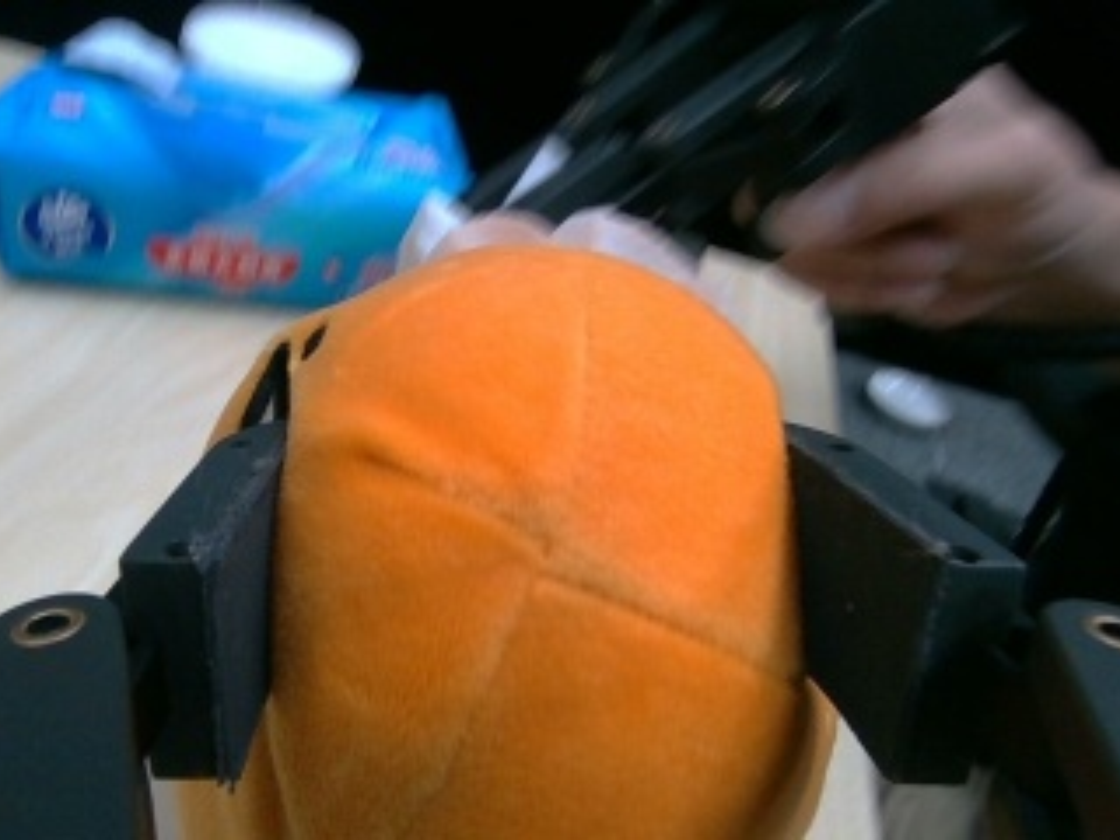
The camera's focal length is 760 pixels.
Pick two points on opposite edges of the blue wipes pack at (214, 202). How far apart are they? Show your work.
Real span ≈ 8.9 cm
Endpoints: (205, 291), (228, 86)
Span in pixels = √((228 − 205)² + (291 − 86)²) = 206 px
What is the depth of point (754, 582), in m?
0.083
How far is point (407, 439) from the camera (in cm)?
8.0
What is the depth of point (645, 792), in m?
0.075
